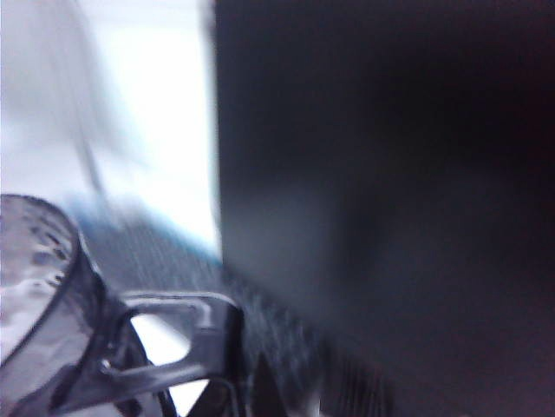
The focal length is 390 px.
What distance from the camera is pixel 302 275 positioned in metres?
0.333

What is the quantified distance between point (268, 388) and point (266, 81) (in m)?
0.235

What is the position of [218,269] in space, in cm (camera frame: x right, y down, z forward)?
(-8.4, 8.3, 52.3)

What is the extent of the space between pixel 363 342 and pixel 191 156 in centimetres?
37.1

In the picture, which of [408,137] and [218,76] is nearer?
[408,137]

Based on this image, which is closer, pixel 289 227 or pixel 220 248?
pixel 289 227

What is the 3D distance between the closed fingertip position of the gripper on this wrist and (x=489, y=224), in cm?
16.4

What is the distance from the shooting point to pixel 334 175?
10.53 inches

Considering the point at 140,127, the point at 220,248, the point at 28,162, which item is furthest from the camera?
the point at 28,162

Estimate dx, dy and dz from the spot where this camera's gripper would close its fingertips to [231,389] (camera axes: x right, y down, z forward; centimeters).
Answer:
(-0.2, 0.1, -1.3)

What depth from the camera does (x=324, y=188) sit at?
27.7cm

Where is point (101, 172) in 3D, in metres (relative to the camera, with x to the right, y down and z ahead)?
(-0.343, -0.066, 0.749)

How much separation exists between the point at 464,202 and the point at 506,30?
0.084m

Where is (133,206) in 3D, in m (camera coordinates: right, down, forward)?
(-0.261, -0.002, 0.696)

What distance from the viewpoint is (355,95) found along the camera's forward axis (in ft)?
0.770

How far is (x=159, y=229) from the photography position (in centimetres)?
61.1

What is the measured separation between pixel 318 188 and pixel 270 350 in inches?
8.07

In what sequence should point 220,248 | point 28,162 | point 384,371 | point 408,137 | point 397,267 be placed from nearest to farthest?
point 408,137 → point 397,267 → point 384,371 → point 220,248 → point 28,162

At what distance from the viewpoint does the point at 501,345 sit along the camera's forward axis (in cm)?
22.8

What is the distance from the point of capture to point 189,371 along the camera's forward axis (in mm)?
68

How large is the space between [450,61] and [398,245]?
4.41 inches

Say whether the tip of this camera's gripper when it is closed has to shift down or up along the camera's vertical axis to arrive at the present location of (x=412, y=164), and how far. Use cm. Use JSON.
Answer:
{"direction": "up", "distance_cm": 6.1}

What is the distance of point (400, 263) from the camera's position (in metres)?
0.256

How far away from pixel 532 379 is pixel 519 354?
1.6 centimetres

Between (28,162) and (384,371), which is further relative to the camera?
(28,162)

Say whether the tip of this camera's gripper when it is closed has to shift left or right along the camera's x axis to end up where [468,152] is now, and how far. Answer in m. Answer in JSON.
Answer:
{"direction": "right", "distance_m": 0.104}

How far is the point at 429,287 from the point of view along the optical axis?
24.8 centimetres
